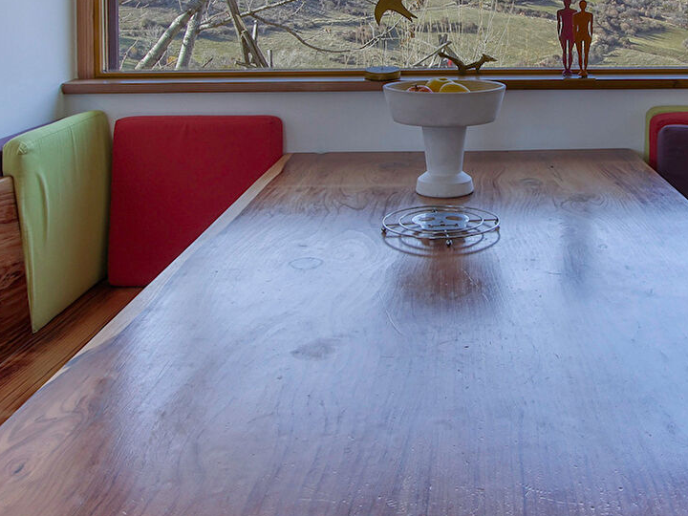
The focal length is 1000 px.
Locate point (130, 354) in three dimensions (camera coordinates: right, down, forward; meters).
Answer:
(-0.25, 0.11, 1.23)

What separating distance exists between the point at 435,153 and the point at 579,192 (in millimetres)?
330

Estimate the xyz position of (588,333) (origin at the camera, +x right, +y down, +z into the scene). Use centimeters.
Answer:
(30, 9, 122)

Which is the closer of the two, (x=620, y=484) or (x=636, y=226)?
(x=620, y=484)

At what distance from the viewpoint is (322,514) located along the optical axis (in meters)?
0.81

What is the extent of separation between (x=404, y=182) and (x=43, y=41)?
1235 mm

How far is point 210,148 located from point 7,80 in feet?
1.88

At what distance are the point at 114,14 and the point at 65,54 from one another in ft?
0.68

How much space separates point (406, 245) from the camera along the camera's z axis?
5.61 feet

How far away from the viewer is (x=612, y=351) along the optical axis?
1148 millimetres

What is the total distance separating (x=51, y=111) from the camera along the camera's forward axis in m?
3.01

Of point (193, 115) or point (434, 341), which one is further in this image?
point (193, 115)

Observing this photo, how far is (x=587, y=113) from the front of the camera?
2927 mm

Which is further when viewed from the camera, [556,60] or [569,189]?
[556,60]

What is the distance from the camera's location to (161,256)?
9.80 feet

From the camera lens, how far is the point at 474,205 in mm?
2023

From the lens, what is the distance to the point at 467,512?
0.80 meters

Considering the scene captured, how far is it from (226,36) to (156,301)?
1873 millimetres

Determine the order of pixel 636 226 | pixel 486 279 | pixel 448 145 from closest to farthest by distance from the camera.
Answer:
pixel 486 279 → pixel 636 226 → pixel 448 145

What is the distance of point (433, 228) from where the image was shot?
1.81m

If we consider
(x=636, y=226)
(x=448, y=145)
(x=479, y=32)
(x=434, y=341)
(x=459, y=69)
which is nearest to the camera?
(x=434, y=341)

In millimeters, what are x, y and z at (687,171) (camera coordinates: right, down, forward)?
(911, -228, 2549)

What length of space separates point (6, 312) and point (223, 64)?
1080 mm
